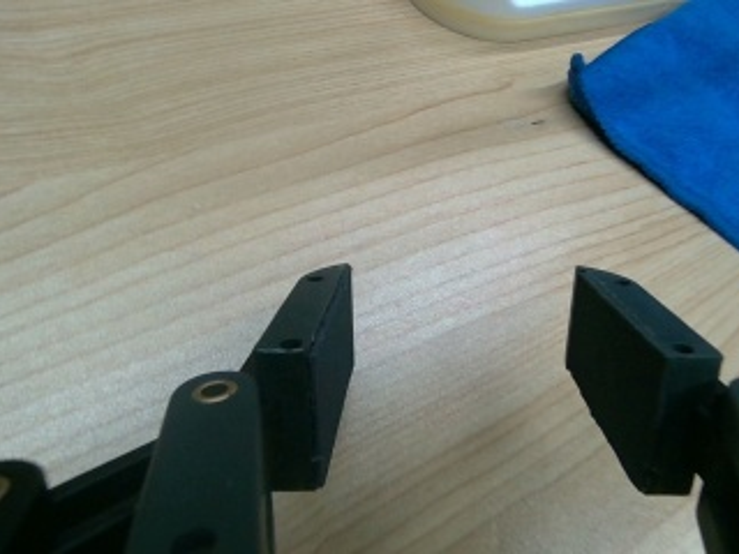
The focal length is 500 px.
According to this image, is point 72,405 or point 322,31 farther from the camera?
point 322,31

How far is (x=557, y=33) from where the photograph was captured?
20.3 cm

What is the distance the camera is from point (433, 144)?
16.1cm

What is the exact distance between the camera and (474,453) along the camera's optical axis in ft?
0.370

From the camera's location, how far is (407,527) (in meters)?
0.103

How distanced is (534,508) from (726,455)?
57 millimetres

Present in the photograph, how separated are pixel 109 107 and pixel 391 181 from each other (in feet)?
0.274

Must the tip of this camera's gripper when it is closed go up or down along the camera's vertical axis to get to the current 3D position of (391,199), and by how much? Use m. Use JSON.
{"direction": "up", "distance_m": 0.029}

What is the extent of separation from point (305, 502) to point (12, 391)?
0.064 m

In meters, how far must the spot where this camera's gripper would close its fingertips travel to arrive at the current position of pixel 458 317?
0.019

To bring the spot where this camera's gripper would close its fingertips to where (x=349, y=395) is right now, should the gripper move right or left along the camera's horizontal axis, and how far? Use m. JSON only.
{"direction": "left", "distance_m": 0.025}

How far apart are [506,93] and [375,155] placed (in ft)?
0.204

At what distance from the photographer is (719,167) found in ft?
0.559

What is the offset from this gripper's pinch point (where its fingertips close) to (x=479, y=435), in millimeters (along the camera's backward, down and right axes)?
(-4, 31, 5)

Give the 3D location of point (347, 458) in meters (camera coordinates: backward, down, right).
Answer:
(-0.109, 0.039, -0.005)

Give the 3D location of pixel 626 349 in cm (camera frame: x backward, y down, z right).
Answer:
(-7.6, 1.2, 4.1)

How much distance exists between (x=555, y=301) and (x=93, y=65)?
0.154 metres

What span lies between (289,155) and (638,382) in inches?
4.44

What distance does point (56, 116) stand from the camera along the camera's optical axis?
14.5cm

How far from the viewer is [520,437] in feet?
0.381

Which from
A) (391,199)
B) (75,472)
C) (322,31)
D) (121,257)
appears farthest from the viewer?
(322,31)

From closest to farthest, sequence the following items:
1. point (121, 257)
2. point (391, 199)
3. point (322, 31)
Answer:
1. point (121, 257)
2. point (391, 199)
3. point (322, 31)

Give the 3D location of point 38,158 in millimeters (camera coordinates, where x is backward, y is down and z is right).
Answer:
(-137, -31, -86)

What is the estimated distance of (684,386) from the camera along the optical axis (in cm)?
6.6

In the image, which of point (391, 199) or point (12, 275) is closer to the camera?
point (12, 275)

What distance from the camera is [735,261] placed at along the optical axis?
0.152 m

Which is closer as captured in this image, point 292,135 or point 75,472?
point 75,472
